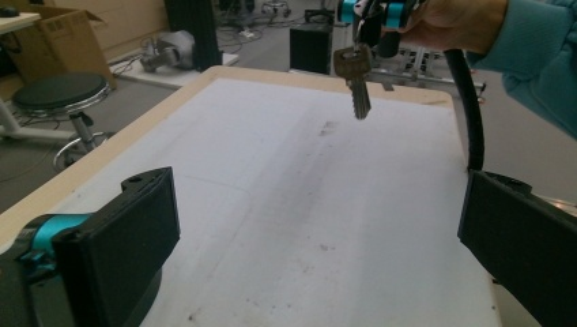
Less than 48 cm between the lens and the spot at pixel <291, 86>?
No.
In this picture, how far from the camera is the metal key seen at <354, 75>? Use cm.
About 19.4 cm.
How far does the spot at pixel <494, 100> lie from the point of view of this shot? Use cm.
About 205.4 cm.
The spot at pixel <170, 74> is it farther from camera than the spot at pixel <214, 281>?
Yes.
